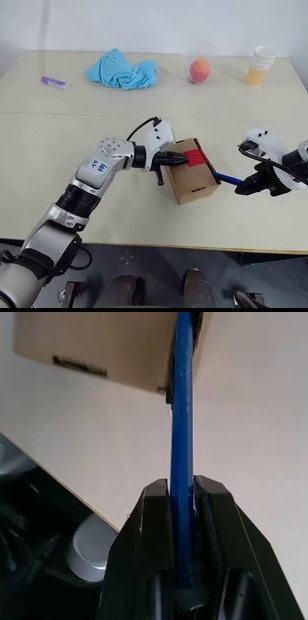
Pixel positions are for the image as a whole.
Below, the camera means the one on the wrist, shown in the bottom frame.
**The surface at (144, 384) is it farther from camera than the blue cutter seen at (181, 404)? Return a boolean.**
True

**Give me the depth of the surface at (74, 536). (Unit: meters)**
0.363 m

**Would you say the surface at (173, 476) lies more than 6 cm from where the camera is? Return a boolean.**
True

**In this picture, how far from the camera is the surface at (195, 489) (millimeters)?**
81 mm

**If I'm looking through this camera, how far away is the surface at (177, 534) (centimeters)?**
7.2 cm

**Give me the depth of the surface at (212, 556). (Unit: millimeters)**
61 mm

